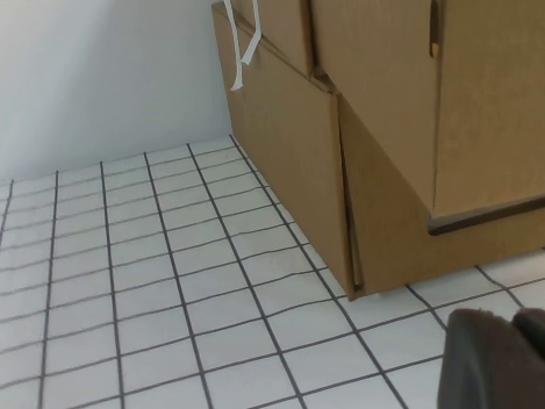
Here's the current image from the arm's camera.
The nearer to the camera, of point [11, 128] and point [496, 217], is point [496, 217].
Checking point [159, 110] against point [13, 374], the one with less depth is point [13, 374].
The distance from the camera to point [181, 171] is 67.8 cm.
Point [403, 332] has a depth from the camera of 40.8 cm.
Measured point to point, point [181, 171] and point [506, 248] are 33.1 cm apart.
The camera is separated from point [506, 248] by 45.0 cm.
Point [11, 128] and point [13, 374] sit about 32.8 cm from each other.
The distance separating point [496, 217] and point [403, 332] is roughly 9.4 cm.
